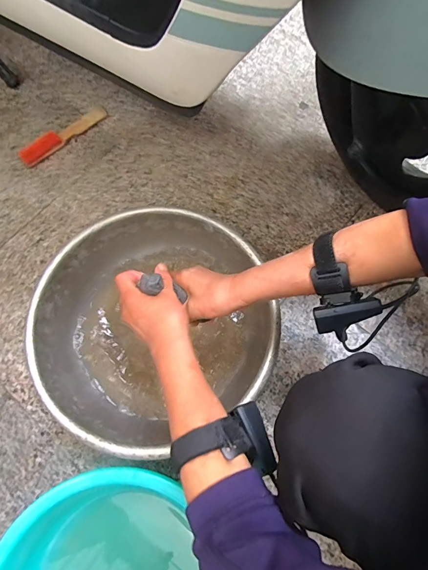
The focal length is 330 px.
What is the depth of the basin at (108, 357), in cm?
54.7
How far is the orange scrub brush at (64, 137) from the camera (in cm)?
72.6
